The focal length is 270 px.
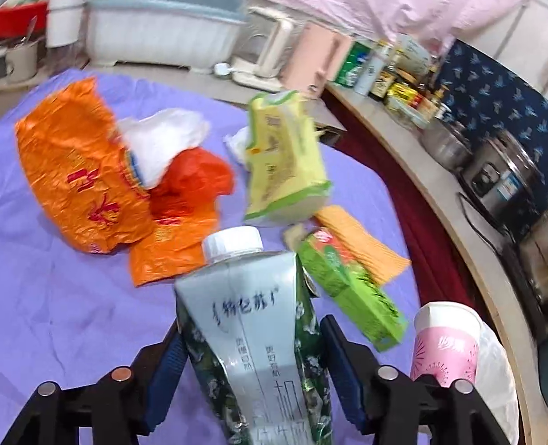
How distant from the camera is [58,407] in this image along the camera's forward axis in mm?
45

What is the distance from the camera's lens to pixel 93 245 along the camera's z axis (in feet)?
0.61

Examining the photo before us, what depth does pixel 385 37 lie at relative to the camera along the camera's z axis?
0.89 metres

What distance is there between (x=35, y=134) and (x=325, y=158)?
0.44 meters

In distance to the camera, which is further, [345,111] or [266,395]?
[345,111]

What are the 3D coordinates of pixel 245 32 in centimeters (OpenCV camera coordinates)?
(-6.6, -52.6, 61.7)

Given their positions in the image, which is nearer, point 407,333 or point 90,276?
point 90,276

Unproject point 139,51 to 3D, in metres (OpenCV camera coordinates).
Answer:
(-0.306, -0.419, 0.501)

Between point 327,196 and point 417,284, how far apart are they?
1.639ft

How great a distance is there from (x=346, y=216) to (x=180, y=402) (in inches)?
11.41

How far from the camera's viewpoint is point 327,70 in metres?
0.70

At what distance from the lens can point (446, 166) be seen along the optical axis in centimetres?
76.7

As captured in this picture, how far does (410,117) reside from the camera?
2.712 feet

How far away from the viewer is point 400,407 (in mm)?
55

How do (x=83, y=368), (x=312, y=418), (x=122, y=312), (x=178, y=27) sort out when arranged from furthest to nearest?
1. (x=178, y=27)
2. (x=122, y=312)
3. (x=83, y=368)
4. (x=312, y=418)

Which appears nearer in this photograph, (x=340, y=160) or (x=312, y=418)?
(x=312, y=418)

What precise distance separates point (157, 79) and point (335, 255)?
0.54 m

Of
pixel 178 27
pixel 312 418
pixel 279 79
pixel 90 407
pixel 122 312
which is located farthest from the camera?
pixel 279 79

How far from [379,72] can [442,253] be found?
2.318ft

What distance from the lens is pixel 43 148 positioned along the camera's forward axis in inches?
5.42

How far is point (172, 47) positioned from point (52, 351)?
2.134 ft

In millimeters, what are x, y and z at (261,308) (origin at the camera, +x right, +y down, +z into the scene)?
(-4, 32, 97)

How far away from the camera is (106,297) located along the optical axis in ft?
0.59
